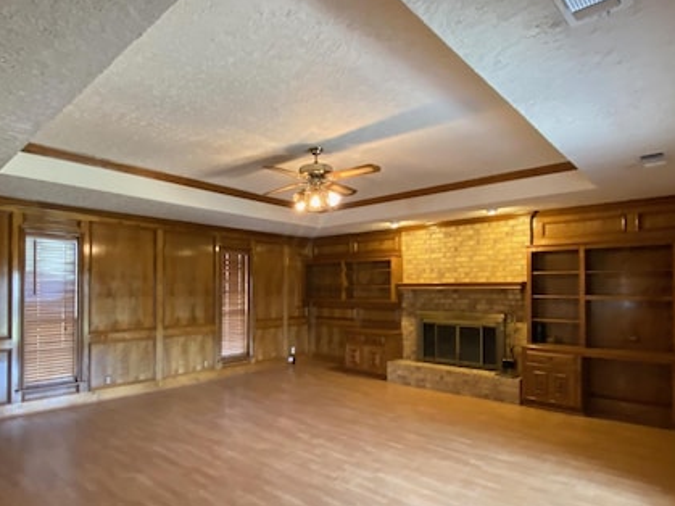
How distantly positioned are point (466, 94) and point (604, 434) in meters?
4.02

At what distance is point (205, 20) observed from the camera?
218 centimetres

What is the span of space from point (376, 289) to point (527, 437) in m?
4.23

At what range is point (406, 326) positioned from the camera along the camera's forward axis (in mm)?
7673

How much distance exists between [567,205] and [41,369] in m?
6.97

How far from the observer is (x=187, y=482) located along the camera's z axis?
3.17 metres

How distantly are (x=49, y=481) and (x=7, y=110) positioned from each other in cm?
275

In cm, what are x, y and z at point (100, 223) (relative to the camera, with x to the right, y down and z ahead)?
(-328, -40, 565)

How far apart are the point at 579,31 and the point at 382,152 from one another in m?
2.49

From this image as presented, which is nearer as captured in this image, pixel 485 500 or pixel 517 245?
pixel 485 500

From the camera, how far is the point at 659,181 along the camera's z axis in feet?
15.6

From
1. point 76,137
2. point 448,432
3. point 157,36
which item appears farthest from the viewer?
point 448,432

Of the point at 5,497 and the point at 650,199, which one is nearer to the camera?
the point at 5,497

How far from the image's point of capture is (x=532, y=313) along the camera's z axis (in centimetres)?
628

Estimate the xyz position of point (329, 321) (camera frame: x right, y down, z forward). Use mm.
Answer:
(-221, 1460, 9031)

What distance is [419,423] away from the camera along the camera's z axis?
4984 millimetres

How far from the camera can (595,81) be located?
243 cm

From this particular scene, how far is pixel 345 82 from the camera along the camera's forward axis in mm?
2940

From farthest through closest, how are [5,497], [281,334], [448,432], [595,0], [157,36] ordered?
[281,334] > [448,432] > [5,497] > [157,36] > [595,0]

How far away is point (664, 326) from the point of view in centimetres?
563

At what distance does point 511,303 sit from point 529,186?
82.1 inches

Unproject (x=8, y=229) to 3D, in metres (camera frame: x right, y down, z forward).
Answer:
(-3.94, -0.28, 4.76)
